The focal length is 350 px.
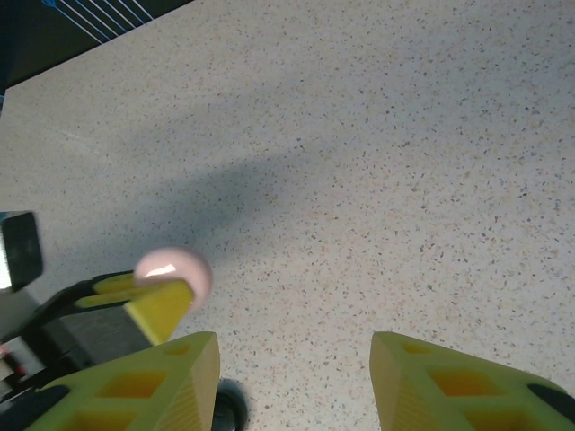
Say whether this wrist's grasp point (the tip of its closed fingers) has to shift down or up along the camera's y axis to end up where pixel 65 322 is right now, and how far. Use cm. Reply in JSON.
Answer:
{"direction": "down", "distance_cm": 2.2}

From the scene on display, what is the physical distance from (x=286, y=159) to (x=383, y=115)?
106 mm

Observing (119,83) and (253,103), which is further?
(119,83)

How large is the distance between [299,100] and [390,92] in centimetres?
9.6

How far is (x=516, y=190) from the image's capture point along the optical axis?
0.274 meters

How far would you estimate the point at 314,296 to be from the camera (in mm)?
323

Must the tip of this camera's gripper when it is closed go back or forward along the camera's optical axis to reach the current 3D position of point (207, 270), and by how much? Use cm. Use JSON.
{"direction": "forward", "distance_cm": 13.5}

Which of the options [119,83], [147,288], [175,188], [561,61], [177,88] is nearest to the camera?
[147,288]

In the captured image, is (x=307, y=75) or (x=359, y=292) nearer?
(x=359, y=292)

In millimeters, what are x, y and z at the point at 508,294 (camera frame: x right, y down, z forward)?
(165, 56, 261)

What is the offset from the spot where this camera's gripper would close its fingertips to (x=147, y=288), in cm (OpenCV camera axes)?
(-8.6, 0.7, 11.8)

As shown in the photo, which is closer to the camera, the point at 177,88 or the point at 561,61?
the point at 561,61

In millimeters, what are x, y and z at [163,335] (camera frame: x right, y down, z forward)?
(-73, 68, 204)

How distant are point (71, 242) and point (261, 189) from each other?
1.000ft

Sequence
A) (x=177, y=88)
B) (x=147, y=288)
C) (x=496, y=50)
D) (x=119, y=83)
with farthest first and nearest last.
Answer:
(x=119, y=83) → (x=177, y=88) → (x=496, y=50) → (x=147, y=288)

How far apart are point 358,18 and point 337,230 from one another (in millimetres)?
229

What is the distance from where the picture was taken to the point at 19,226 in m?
0.191

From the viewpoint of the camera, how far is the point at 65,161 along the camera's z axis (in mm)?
537

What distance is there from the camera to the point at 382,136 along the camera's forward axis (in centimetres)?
33.1

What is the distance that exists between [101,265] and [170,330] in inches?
11.76

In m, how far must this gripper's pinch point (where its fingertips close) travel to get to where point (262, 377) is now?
0.262

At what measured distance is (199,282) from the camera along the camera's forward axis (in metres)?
0.224

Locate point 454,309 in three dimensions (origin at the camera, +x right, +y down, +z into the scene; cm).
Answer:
(13.0, 7.1, 27.4)

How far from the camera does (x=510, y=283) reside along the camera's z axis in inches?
10.32

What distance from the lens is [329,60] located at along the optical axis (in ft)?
1.226

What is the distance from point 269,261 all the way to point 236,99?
201mm

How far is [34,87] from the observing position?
625mm
